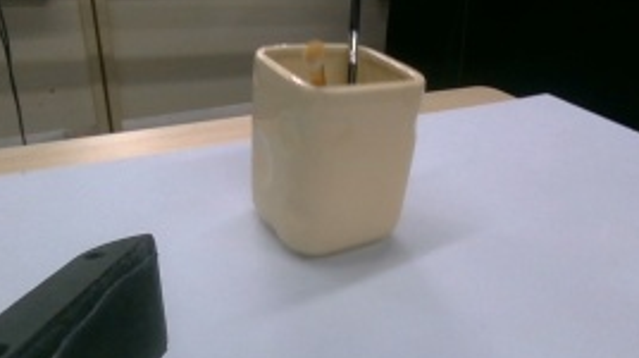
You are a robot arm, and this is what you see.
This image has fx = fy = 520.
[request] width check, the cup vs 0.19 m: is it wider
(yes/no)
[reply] no
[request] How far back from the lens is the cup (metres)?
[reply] approx. 0.271 m
